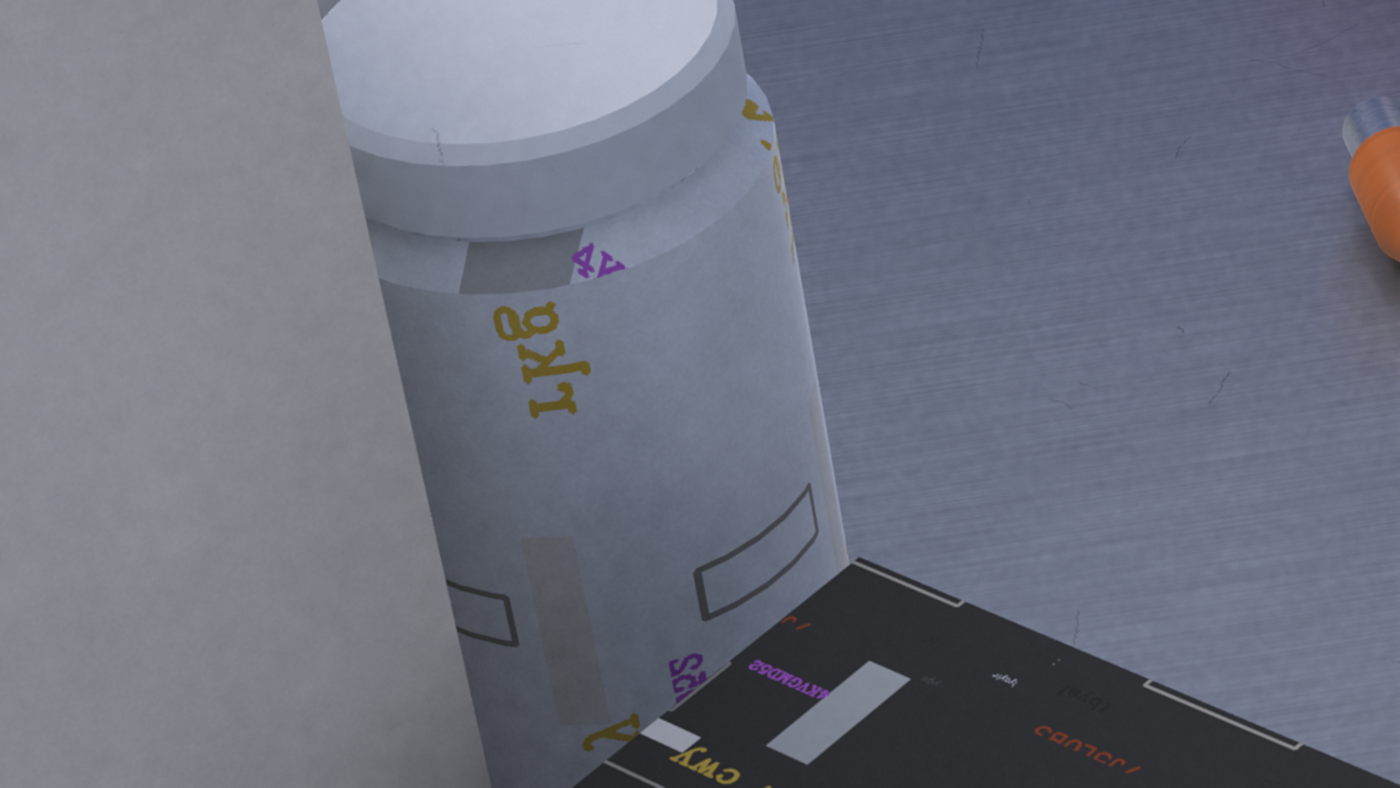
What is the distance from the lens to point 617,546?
0.752 metres

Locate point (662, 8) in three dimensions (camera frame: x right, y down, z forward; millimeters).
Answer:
(-5, -50, 741)

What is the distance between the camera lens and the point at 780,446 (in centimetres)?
76.0

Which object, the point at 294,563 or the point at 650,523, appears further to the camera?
the point at 650,523

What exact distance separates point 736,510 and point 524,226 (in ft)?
0.182

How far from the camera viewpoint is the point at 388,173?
2.385 ft

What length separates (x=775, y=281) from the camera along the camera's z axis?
0.751 metres

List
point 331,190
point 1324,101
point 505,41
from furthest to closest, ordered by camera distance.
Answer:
point 1324,101, point 505,41, point 331,190

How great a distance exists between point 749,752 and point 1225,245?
0.227 m

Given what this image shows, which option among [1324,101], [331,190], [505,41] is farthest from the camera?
[1324,101]

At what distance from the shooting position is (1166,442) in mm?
859

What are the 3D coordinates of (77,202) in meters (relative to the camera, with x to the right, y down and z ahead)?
(-0.073, -0.022, 0.666)

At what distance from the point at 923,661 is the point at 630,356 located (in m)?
0.061

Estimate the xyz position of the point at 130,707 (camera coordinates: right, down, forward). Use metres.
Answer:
(-0.070, 0.039, 0.704)

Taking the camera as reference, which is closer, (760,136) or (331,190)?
(331,190)

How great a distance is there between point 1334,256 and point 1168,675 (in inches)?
4.13

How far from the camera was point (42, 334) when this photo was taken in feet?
2.206

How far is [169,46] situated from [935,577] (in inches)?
8.37

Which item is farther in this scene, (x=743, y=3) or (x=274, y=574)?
(x=743, y=3)

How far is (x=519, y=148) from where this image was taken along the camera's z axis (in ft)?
2.363

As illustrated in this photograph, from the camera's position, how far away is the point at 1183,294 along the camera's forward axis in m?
0.889

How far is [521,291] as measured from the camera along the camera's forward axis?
2.390ft
